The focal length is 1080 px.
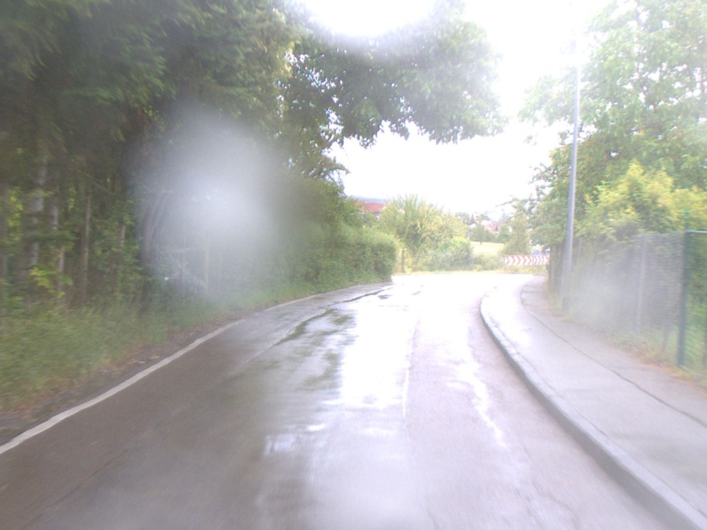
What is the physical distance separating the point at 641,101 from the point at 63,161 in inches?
702

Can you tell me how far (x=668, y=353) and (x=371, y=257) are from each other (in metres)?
28.5

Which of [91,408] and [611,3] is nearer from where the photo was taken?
[91,408]

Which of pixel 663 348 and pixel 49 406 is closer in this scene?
pixel 49 406

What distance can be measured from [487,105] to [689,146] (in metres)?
11.1

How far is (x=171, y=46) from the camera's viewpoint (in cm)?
1243

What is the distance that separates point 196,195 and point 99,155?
2965mm

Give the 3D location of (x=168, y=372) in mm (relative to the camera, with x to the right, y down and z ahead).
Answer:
(-2094, 1161, 12354)

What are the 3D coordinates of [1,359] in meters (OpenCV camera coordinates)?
(-2.85, 0.73, 8.89)

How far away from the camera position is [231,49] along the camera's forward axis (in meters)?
12.2

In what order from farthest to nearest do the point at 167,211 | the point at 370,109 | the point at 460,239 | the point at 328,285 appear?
the point at 460,239, the point at 328,285, the point at 370,109, the point at 167,211

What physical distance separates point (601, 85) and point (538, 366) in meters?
17.2

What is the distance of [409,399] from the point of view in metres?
10.9

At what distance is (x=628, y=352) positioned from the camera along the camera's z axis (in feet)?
46.4

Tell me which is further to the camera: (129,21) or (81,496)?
(129,21)

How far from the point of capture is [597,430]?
8.14 m

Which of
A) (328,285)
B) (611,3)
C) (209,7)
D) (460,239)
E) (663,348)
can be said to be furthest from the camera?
(460,239)

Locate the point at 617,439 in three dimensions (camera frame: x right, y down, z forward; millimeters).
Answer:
(1924, 1207, 7783)

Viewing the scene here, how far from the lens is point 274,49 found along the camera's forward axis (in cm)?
1322

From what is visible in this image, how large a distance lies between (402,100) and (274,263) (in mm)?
6637

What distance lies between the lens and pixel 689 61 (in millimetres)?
28706

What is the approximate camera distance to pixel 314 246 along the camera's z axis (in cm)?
2935

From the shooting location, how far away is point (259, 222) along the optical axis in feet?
79.0
